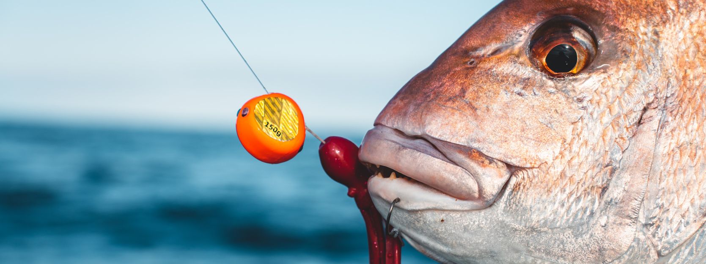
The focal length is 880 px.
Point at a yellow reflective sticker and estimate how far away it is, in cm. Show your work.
Position in the image: (277, 119)
Edges: (260, 101), (295, 136)
Apparent size = √((295 − 260)² + (136 − 101)²) = 49 px
True size ≈ 2.1 cm
Distance = focal length × true size / apparent size = 880 × 2.1 / 49 = 37.7 cm
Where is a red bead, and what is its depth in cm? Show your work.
Position in the image: (342, 161)
Edges: (325, 139), (359, 185)
Apparent size = √((359 − 325)² + (185 − 139)²) = 57 px
True size ≈ 2.5 cm
Distance = focal length × true size / apparent size = 880 × 2.5 / 57 = 38.6 cm
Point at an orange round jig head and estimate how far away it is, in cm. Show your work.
Position in the image: (271, 127)
Edges: (248, 100), (294, 156)
Apparent size = √((294 − 248)² + (156 − 100)²) = 72 px
True size ≈ 3.0 cm
Distance = focal length × true size / apparent size = 880 × 3.0 / 72 = 36.7 cm
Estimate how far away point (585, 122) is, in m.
0.327
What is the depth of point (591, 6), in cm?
33.8
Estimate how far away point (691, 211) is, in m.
0.331
